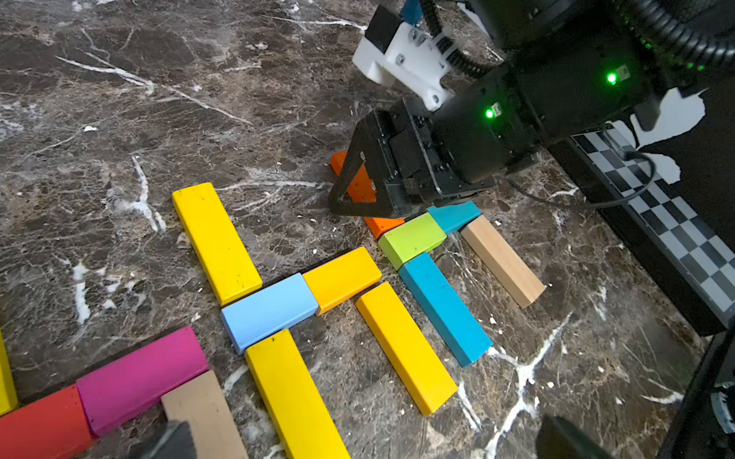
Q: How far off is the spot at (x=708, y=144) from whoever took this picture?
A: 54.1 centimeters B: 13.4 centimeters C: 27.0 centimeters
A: A
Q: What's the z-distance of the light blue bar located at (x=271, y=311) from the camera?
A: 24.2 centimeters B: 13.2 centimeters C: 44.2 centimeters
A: A
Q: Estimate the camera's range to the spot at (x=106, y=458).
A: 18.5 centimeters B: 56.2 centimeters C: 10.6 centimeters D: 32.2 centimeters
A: A
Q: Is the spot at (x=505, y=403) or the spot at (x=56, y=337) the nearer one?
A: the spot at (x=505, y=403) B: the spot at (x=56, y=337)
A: B
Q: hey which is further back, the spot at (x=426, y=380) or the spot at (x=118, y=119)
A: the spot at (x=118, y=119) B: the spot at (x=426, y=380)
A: A
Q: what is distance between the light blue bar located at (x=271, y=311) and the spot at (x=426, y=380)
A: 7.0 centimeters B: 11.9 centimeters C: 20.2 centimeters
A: B
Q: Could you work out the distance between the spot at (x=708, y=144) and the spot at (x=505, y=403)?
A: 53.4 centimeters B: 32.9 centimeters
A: A
